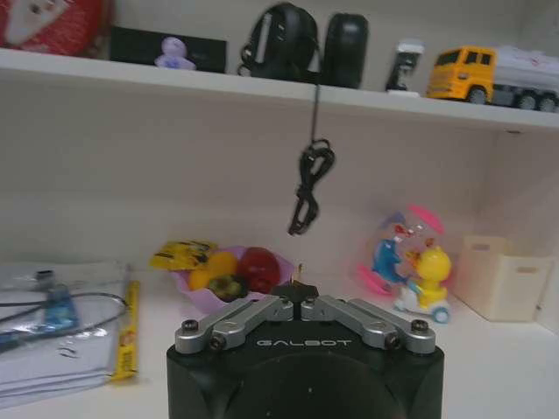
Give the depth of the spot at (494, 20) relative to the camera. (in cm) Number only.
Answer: 66
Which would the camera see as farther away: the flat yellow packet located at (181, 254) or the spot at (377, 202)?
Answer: spot at (377, 202)
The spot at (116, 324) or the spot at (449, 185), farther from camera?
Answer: spot at (449, 185)
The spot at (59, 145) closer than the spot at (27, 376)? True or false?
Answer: false
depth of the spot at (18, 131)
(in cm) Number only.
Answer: 57
